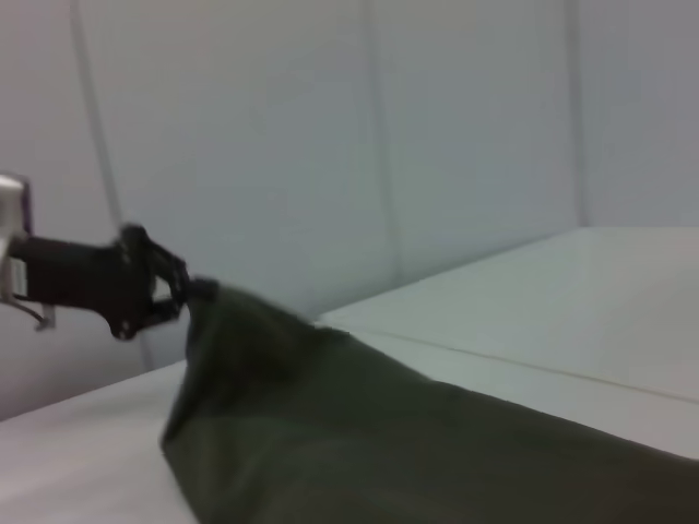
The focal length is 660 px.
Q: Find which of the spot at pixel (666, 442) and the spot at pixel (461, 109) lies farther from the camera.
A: The spot at pixel (461, 109).
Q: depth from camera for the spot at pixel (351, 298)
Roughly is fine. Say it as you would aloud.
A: Ninety-eight centimetres.
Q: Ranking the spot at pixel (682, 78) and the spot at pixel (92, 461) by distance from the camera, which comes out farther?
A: The spot at pixel (682, 78).
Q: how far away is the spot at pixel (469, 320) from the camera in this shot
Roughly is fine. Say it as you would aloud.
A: Seventy-seven centimetres.
